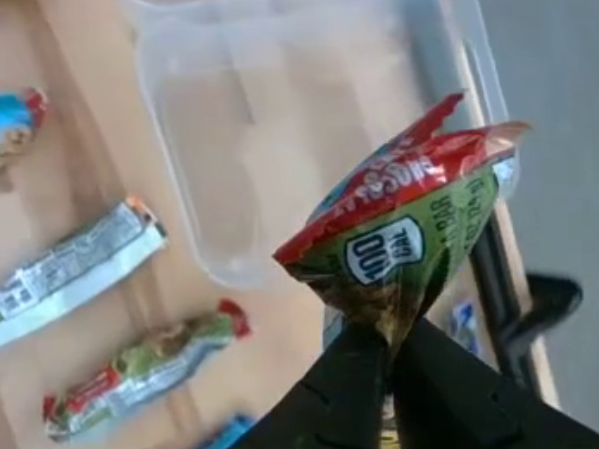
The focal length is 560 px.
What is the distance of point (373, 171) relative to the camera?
9.6 cm

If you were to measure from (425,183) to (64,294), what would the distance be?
0.906ft

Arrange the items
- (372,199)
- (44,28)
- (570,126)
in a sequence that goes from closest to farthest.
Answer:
(372,199) < (44,28) < (570,126)

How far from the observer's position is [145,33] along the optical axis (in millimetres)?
355

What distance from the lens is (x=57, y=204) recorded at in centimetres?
34.0

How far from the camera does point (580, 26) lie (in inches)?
59.13

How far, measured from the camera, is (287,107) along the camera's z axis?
37.6 centimetres

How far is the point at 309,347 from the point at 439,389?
1.019 ft

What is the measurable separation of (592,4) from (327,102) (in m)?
1.481

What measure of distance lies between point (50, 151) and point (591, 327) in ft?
5.169

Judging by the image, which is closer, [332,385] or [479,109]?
[332,385]

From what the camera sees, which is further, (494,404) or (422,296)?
(422,296)

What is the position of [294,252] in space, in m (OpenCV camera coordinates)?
(-0.001, 0.005, 0.100)

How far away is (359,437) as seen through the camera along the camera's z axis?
6.0 centimetres

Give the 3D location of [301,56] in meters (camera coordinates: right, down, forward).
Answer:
(0.002, -0.111, 0.379)

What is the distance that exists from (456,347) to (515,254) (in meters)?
0.347

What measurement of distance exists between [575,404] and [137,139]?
1566 millimetres

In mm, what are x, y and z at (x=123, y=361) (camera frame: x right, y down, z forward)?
(-101, 79, 330)

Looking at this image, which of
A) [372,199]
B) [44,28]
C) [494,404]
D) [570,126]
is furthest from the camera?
[570,126]

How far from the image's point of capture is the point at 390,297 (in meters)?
0.094

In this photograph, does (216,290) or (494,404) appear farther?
(216,290)

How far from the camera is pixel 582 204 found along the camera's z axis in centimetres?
151.0

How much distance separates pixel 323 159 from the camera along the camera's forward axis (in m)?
0.381
